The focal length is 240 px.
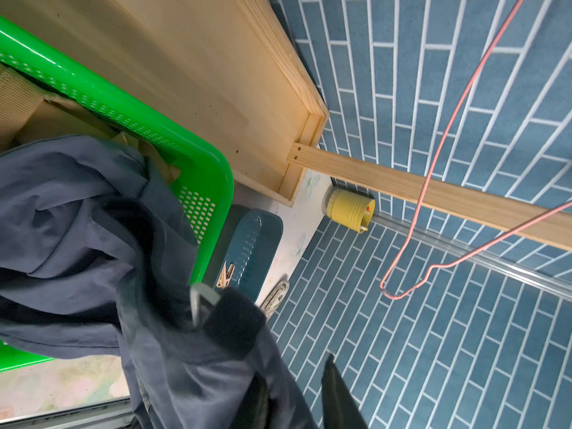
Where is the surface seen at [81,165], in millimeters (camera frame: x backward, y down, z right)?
(-252, -45, -203)

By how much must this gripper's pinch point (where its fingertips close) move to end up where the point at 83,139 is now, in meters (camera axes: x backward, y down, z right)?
(-0.152, -0.123, -0.198)

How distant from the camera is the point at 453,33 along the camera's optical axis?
32.8 cm

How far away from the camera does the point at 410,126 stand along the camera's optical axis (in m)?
0.492

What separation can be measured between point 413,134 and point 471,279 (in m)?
0.507

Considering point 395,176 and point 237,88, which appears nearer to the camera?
point 237,88

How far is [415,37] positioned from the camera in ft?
1.180

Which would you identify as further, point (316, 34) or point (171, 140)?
point (316, 34)

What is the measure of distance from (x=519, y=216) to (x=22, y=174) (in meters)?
0.607

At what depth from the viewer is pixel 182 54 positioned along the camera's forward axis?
1.142 feet

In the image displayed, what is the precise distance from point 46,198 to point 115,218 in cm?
5.5

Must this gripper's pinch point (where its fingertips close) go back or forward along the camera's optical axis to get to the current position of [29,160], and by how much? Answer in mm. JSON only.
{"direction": "forward", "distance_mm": 127}

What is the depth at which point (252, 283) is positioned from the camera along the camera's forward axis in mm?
610

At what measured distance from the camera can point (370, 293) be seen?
79.9cm

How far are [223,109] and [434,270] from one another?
29.87 inches

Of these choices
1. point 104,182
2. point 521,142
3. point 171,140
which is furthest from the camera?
point 521,142

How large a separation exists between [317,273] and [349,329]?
0.212 meters

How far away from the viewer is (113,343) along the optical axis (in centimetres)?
29.4

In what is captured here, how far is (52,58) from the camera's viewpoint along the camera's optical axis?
19.3 cm

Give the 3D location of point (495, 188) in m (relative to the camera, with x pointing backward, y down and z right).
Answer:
(-0.488, -0.050, 0.440)

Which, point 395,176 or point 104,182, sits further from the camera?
point 395,176

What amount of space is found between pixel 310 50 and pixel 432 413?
892 millimetres

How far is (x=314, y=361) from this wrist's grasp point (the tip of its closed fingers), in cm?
80.2

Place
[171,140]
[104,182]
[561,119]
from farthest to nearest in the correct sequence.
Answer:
[561,119] > [171,140] > [104,182]

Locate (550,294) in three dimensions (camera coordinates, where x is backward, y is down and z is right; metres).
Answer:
(-0.626, 0.209, 0.742)

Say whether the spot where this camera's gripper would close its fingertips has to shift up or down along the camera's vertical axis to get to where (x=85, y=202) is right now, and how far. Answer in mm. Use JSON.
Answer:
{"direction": "up", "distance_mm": 67}

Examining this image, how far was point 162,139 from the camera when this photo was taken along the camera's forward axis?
1.001 ft
